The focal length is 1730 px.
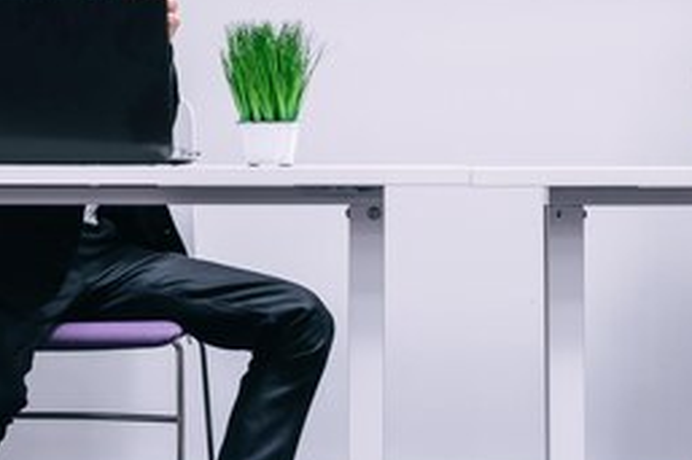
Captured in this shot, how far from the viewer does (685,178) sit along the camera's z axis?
2247 mm

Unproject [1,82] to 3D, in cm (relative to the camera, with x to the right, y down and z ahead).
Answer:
(-46, -20, 230)

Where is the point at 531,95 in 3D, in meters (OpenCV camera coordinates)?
(0.37, -0.27, 3.47)

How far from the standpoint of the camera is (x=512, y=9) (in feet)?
11.4

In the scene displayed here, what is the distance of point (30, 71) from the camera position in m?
2.29

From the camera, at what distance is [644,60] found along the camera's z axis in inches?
137

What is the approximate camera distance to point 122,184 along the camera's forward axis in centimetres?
228

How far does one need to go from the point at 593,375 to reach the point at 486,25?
2.42 ft

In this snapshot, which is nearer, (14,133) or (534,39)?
(14,133)

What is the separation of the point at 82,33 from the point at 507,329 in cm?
147

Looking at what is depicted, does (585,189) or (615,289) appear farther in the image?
(615,289)

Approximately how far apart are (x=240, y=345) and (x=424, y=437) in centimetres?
84

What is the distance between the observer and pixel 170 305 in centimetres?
279

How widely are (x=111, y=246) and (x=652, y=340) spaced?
1210 mm

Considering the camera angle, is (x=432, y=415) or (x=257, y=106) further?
(x=432, y=415)

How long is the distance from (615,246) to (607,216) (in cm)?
6

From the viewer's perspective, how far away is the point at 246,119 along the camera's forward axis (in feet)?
8.07

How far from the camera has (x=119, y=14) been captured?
226 cm

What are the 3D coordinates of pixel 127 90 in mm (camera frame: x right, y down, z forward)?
(-290, -186, 2300)

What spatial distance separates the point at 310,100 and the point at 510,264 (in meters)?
0.52

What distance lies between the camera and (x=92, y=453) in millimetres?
3528
